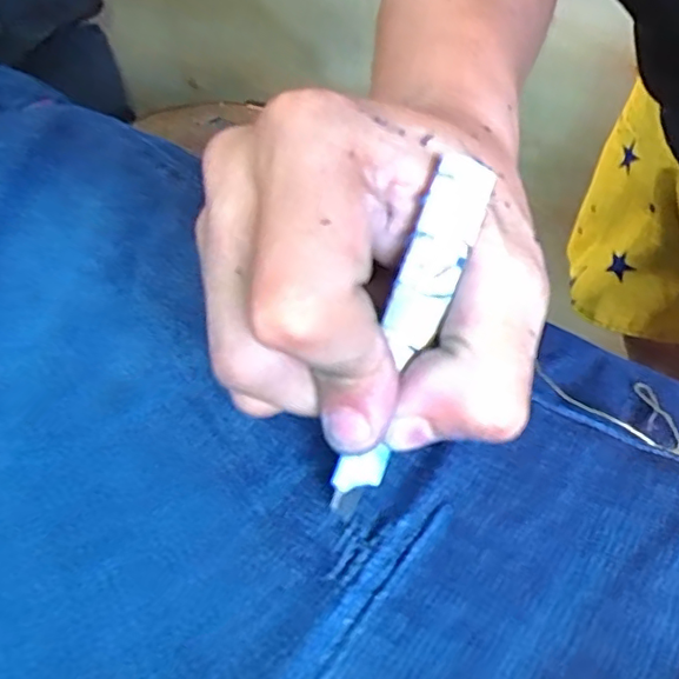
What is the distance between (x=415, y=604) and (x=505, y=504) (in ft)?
0.116

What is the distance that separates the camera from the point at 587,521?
6.48 inches

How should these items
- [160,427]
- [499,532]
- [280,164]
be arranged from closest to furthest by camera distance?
1. [280,164]
2. [499,532]
3. [160,427]

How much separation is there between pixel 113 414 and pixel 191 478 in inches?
1.26

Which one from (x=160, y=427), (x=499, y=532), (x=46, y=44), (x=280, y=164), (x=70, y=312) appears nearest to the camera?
(x=280, y=164)

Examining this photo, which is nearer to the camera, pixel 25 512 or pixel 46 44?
pixel 25 512

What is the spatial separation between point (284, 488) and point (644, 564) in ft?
0.303

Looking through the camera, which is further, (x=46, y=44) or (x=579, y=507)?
(x=46, y=44)

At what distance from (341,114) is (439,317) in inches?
2.06

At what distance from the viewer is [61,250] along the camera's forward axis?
0.240 m

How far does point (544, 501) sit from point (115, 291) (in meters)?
0.151

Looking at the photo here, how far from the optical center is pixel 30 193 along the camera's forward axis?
264 millimetres

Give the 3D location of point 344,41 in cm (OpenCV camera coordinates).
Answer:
(0.9, -47.6, 105.2)

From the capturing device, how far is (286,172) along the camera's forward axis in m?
0.139

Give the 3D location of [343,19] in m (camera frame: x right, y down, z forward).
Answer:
(0.007, -0.505, 1.038)

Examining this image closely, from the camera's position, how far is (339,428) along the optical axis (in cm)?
15.3

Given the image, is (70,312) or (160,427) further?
(70,312)

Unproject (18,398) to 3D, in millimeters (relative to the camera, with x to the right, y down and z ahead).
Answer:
(-91, 17, 199)

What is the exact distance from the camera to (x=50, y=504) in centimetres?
17.8

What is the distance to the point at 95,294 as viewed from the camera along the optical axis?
0.224 meters

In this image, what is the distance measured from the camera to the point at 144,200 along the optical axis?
0.270 m

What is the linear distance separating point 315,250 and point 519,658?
99 millimetres

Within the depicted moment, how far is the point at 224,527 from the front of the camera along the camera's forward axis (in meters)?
0.170
